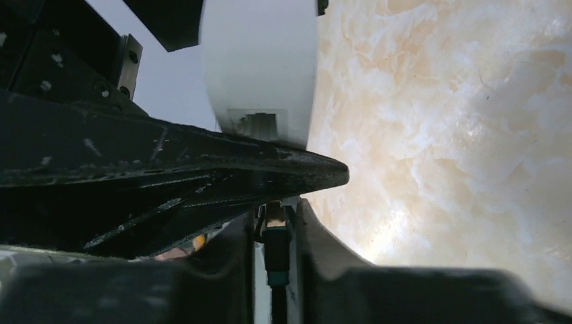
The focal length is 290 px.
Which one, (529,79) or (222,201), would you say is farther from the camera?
(529,79)

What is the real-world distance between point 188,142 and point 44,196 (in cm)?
4.1

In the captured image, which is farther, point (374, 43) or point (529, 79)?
point (374, 43)

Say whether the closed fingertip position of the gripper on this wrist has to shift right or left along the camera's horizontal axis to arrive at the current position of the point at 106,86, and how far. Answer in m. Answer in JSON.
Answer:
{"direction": "left", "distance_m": 0.062}

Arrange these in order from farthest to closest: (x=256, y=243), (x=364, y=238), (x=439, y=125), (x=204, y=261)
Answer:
(x=364, y=238)
(x=439, y=125)
(x=256, y=243)
(x=204, y=261)

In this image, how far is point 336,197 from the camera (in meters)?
0.286

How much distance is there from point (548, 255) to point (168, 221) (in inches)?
6.59

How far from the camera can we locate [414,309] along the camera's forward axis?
0.031m

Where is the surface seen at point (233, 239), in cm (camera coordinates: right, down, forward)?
(-1.7, 2.4, 9.2)

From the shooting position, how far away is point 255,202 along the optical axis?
92 mm

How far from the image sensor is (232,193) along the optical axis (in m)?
0.086

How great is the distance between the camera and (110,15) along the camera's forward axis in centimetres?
47.8

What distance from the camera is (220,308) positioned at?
0.052 m

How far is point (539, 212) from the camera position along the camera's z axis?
0.447 feet

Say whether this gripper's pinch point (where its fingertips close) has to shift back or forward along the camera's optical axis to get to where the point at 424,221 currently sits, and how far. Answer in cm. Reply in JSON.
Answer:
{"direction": "forward", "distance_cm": 4.6}

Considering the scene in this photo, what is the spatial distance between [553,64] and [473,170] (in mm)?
61

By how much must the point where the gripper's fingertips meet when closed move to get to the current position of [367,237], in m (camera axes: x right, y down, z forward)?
(0.073, 0.043, 0.100)

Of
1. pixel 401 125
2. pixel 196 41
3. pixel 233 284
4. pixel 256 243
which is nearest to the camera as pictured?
pixel 233 284

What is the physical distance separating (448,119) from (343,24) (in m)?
0.136

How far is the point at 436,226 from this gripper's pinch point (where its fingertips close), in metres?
0.110

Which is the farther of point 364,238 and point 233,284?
point 364,238

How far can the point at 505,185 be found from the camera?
149 millimetres

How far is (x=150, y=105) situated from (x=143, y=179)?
60.8cm

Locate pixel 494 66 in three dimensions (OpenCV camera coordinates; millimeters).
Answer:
(108, -51, 150)

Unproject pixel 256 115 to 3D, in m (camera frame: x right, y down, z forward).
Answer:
(-0.007, -0.011, 0.067)

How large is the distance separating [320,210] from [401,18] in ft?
0.631

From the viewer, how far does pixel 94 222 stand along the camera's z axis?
8.1 cm
